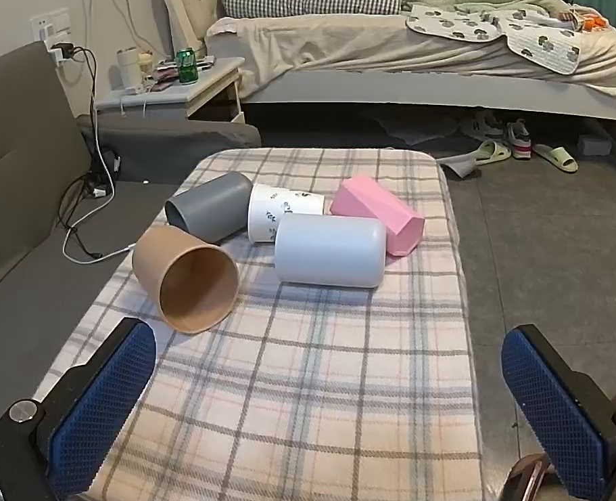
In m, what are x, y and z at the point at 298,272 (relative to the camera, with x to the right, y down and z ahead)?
(-0.009, 0.021, 0.403)

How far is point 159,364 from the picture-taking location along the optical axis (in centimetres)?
36.4

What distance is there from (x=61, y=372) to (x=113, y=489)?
143 millimetres

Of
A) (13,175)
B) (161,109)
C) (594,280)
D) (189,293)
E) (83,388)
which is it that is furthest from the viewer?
(161,109)

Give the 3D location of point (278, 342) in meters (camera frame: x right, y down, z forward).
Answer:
(-0.028, 0.085, 0.378)

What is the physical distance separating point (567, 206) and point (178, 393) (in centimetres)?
149.2

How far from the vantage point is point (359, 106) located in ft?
6.58

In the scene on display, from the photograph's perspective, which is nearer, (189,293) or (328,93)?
(189,293)

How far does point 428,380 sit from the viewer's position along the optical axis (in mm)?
328

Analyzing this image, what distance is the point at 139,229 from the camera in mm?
897

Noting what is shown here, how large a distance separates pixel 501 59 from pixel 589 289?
0.92 meters

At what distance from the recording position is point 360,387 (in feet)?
1.08

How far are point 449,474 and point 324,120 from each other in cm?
197.1

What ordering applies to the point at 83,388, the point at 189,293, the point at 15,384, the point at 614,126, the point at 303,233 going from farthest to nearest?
the point at 614,126 > the point at 15,384 > the point at 189,293 > the point at 303,233 > the point at 83,388

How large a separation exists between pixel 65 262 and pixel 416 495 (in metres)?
0.84

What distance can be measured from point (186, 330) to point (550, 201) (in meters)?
1.44

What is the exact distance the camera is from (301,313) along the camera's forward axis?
405 millimetres

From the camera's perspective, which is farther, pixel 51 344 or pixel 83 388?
pixel 51 344

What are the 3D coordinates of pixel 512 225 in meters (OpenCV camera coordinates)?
(0.683, -0.073, 1.282)

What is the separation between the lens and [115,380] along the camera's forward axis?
9.1 cm

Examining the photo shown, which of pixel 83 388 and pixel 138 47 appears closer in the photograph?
pixel 83 388

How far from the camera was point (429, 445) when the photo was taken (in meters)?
0.28

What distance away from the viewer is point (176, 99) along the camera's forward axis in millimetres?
1172
